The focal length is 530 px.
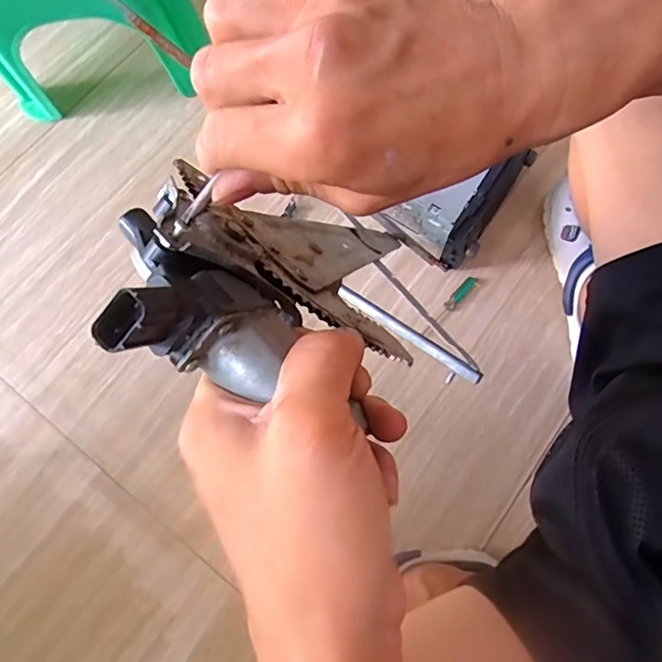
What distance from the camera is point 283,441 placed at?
0.172 meters

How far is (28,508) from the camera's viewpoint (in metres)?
0.691

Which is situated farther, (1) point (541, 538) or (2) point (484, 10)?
(1) point (541, 538)

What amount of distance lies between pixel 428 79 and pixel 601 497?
0.962 feet

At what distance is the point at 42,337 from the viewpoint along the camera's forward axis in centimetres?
71.3

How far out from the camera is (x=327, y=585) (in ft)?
0.547

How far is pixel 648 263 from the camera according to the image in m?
0.369

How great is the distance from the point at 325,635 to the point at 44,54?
2.830 feet

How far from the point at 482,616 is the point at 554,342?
40.6cm

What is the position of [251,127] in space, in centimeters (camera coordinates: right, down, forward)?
(-2.5, -6.8, 17.2)

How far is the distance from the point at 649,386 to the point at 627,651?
0.167 m

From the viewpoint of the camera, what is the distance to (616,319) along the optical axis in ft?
1.383

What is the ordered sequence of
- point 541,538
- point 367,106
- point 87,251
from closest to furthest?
1. point 367,106
2. point 541,538
3. point 87,251

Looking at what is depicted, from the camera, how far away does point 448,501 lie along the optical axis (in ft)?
2.094

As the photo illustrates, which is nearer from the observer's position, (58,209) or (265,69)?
(265,69)

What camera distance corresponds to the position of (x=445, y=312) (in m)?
0.672

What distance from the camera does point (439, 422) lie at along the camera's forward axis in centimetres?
65.2

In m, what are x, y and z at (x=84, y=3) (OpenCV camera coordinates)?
(-0.268, -0.362, 0.568)

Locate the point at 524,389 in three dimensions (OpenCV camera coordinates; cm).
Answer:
(24.7, 7.1, 65.9)

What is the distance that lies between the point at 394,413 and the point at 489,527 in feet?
1.591

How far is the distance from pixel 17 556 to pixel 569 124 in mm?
738

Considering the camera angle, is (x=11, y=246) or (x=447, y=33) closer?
(x=447, y=33)

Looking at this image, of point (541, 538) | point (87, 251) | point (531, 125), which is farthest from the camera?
point (87, 251)
